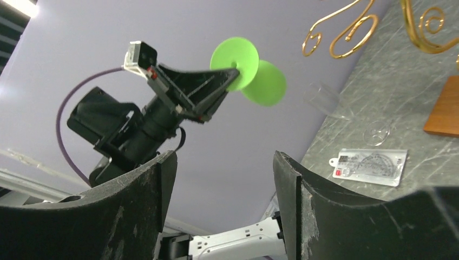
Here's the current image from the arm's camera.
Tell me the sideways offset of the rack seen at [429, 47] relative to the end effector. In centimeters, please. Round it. 25cm to the right
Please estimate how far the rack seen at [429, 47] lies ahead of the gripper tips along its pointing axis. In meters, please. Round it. around 0.19m
